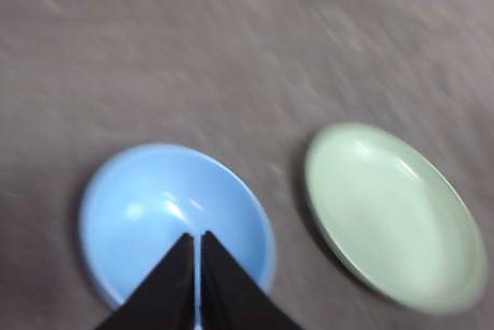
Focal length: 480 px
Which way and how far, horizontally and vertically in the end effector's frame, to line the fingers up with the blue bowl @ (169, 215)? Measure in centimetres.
Left 2.4 cm, then down 12.5 cm.
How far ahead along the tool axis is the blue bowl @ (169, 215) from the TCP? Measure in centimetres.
About 22.8 cm.
